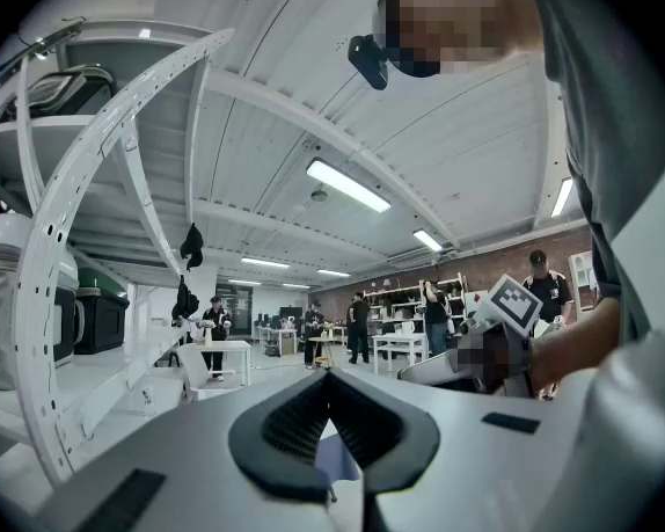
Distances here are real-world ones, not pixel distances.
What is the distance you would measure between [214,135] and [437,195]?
3001mm

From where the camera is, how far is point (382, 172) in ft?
6.011

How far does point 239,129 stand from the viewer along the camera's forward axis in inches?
54.59

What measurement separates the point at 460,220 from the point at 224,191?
4.165 m

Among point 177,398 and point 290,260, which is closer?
point 177,398

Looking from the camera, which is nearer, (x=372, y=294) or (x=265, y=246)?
(x=265, y=246)

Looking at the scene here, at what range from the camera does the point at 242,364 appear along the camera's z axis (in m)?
2.404

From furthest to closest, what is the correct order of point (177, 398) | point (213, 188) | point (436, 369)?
1. point (213, 188)
2. point (177, 398)
3. point (436, 369)

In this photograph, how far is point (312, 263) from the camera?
5.181 meters

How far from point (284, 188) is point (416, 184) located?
6.068 ft

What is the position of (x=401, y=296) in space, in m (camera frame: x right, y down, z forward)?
(1.930, 0.824, 4.665)

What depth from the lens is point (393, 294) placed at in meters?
4.794

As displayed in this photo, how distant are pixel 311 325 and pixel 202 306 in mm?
3365

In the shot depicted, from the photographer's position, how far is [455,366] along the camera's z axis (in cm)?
14.7

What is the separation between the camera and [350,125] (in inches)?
58.46

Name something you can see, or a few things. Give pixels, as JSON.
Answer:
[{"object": "brick wall", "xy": [495, 259]}, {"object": "ribbed white ceiling", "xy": [472, 119]}]

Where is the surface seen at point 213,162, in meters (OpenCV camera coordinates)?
(-1.409, -1.277, 1.707)

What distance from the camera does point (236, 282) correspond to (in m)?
4.951
